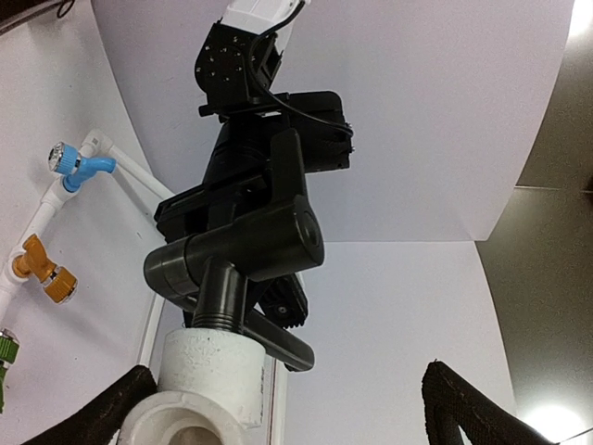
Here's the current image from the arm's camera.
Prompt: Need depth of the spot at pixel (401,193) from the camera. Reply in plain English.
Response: Measured from the camera, the spot at pixel (401,193) is 79.0 cm away.

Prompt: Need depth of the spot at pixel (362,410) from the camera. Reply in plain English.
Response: Measured from the camera, the spot at pixel (362,410) is 62.2 cm away.

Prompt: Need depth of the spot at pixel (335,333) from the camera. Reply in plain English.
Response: Measured from the camera, the spot at pixel (335,333) is 76.0 cm away.

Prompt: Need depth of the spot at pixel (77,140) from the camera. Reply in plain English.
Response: Measured from the camera, the spot at pixel (77,140) is 46.2 cm away.

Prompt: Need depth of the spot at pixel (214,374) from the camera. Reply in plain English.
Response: Measured from the camera, the spot at pixel (214,374) is 8.7 cm away.

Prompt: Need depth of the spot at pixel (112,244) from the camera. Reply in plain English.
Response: Measured from the camera, the spot at pixel (112,244) is 58.2 cm away.

